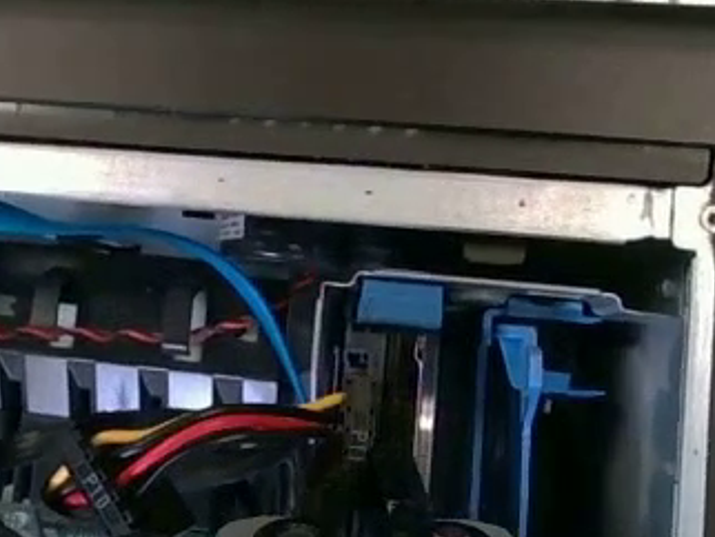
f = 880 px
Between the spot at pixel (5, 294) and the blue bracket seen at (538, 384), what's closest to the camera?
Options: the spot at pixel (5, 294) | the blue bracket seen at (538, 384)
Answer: the blue bracket seen at (538, 384)
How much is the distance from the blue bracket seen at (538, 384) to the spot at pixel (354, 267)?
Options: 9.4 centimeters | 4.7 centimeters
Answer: 4.7 centimeters
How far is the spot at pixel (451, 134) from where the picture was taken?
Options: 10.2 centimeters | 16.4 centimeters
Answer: 16.4 centimeters
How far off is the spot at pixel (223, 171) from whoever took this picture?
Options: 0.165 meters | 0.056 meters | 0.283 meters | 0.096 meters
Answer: 0.165 meters
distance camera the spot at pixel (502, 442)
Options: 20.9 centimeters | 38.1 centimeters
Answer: 20.9 centimeters
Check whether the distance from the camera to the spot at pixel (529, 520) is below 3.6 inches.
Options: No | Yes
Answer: No
